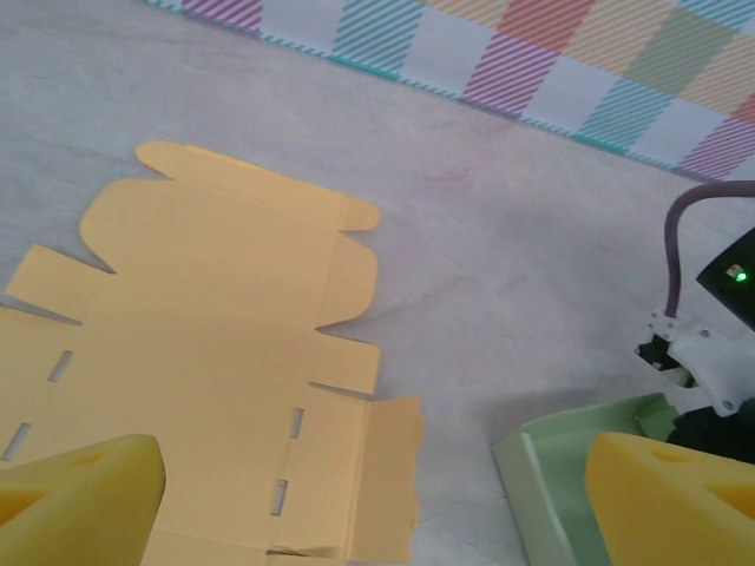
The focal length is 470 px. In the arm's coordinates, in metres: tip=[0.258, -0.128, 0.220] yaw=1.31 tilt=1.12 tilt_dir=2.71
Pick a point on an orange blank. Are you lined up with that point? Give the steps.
Orange blank: at (212, 354)
Going straight down, the gripper lands at: (248, 563)
Gap right in the image ≈ -0.041 m
Gap up in the image ≈ 0.117 m
Image right, in the arm's axes = (cos(yaw), sin(yaw)) = (cos(1.31), sin(1.31)) = (0.258, 0.966)
Image up, in the arm's axes = (-sin(yaw), cos(yaw)) = (-0.966, 0.258)
Move = gap right × image right + gap up × image up = -0.041 × (0.258, 0.966) + 0.117 × (-0.966, 0.258) = (-0.124, -0.009) m
Target = tip + move = (0.258, -0.128) + (-0.124, -0.009) = (0.134, -0.137) m
Distance to move = √((-0.124)² + (-0.009)²) = 0.124 m
Lined up (within 0.02 m)? 0.124 ≥ 0.02, so no
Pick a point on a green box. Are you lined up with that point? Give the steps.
Green box: at (555, 472)
Going straight down, the gripper lands at: (248, 563)
Gap right in the image ≈ 0.207 m
Gap up in the image ≈ 0.062 m
Image right, in the arm's axes = (cos(yaw), sin(yaw)) = (cos(1.31), sin(1.31)) = (0.258, 0.966)
Image up, in the arm's axes = (-sin(yaw), cos(yaw)) = (-0.966, 0.258)
Move = gap right × image right + gap up × image up = 0.207 × (0.258, 0.966) + 0.062 × (-0.966, 0.258) = (-0.006, 0.216) m
Target = tip + move = (0.258, -0.128) + (-0.006, 0.216) = (0.252, 0.088) m
Distance to move = √((-0.006)² + 0.216²) = 0.216 m
Lined up (within 0.02 m)? 0.216 ≥ 0.02, so no
